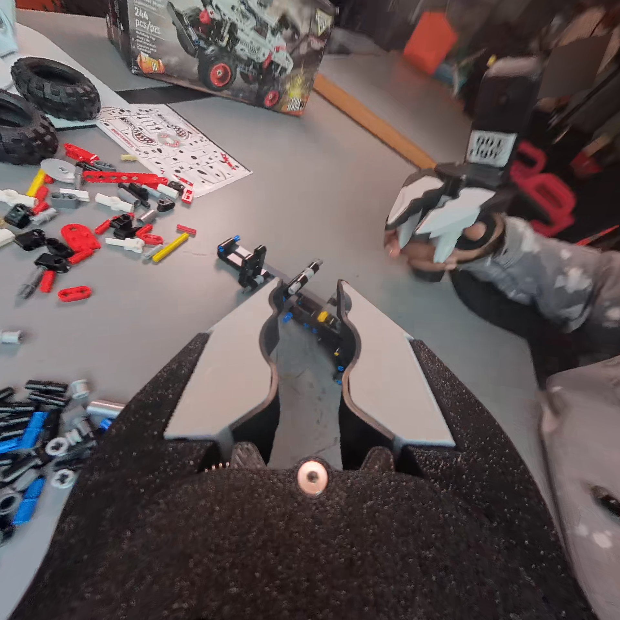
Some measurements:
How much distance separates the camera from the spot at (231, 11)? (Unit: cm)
Maybe 31.5 cm.

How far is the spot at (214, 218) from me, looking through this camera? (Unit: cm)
About 25.3 cm.

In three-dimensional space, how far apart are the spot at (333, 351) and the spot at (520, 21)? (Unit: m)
I'd say 5.542 m.

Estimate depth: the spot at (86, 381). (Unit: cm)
The depth is 14.2 cm.

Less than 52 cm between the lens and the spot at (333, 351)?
yes

